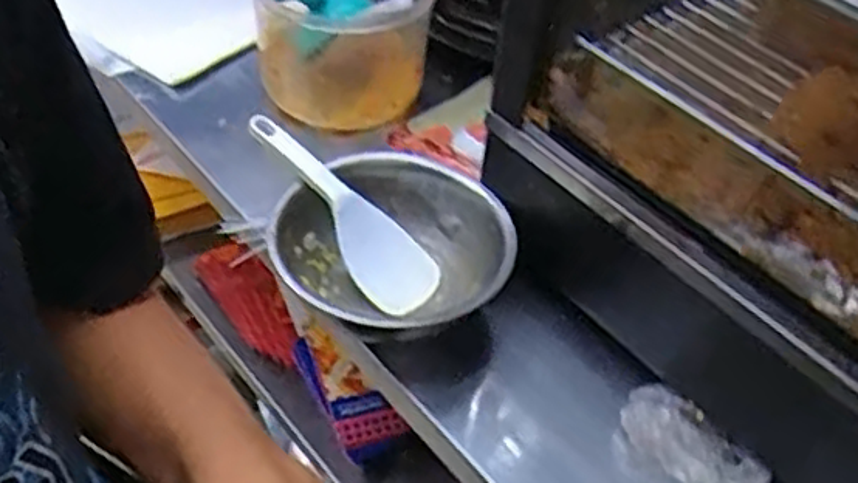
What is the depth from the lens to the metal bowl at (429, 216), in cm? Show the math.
Edge pixels: (266, 239), (516, 239)
True size across the view ~ 19.7 cm
Apparent size = 516 - 266 = 250 px
Focal length ~ 860 px
Depth = focal length * true size / apparent size = 860 * 19.7 / 250 = 67.8 cm
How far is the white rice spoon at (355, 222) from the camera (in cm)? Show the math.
Edge pixels: (249, 123), (431, 299)
True size across the view ~ 19.9 cm
Apparent size = sqrt((431 - 249)**2 + (299 - 123)**2) = 253 px
Depth = focal length * true size / apparent size = 860 * 19.9 / 253 = 67.6 cm
